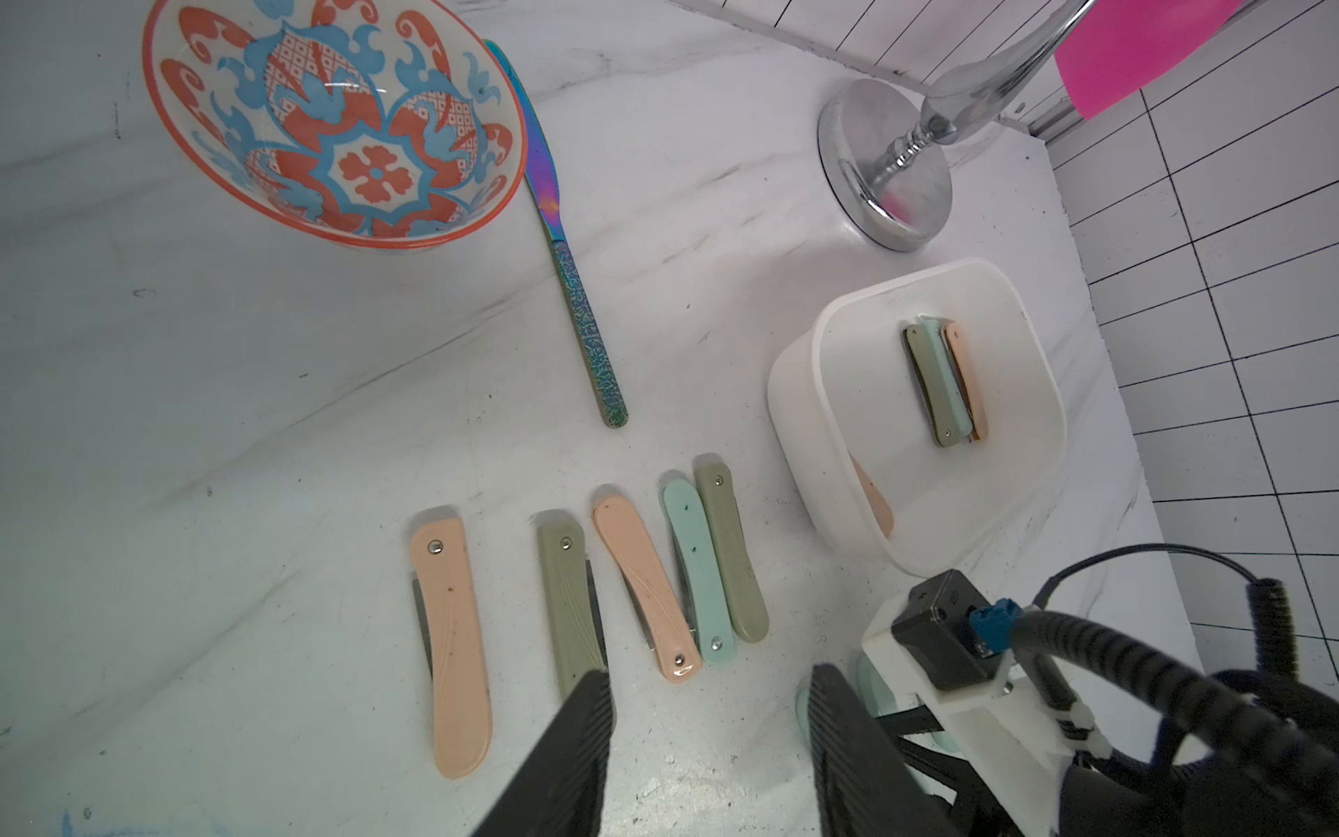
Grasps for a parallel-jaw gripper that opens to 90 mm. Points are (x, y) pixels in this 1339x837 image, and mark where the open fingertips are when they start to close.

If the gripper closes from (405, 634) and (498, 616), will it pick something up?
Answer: Yes

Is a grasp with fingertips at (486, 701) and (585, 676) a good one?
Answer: No

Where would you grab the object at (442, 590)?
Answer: [[395, 660], [507, 624]]

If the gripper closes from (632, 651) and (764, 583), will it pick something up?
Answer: Yes

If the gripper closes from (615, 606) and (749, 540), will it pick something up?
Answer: Yes

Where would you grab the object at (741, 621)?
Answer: [[613, 601], [749, 543]]

